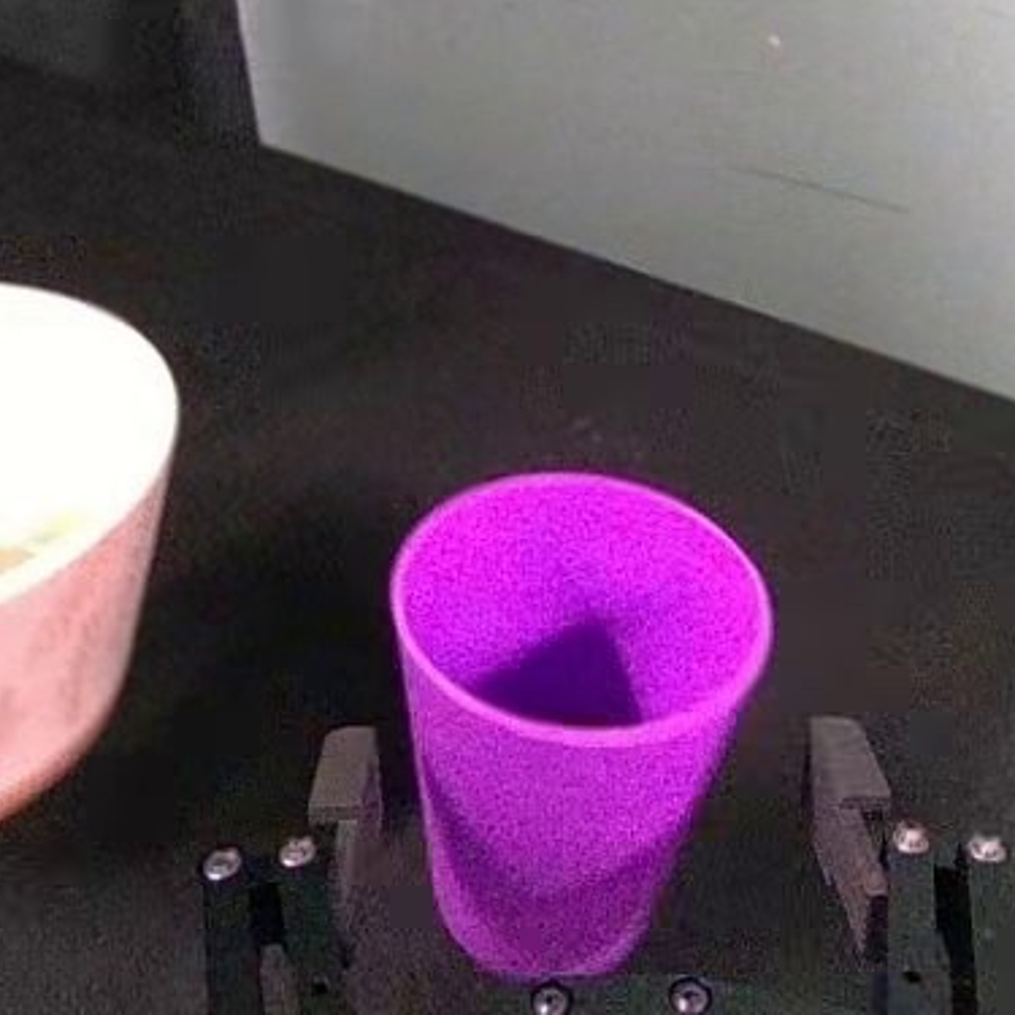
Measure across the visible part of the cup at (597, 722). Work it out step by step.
True span ≈ 9.5 cm
Endpoints: (562, 475), (631, 949)
Span in the image = sqrt((631 - 562)^2 + (949 - 475)^2) = 479 px
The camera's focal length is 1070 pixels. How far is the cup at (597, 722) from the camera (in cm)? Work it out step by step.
Depth = focal length * true span / span in the image = 1070 * 9.5 / 479 = 21.2 cm
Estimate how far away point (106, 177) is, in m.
0.530
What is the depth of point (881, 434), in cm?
38.6
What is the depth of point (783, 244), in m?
0.763
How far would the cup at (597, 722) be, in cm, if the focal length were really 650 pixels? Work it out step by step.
Depth = focal length * true span / span in the image = 650 * 9.5 / 479 = 12.9 cm
